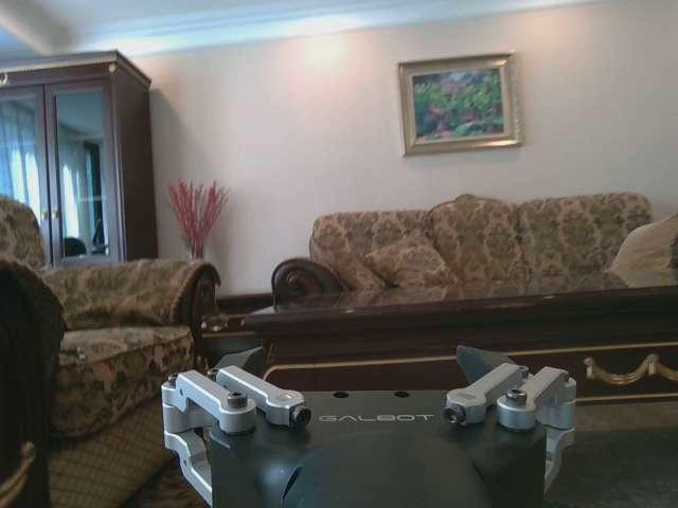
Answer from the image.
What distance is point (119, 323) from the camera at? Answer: Roughly 4.5 feet
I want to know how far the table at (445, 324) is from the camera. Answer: Roughly 2.5 feet
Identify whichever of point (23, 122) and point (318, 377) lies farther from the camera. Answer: Point (23, 122)
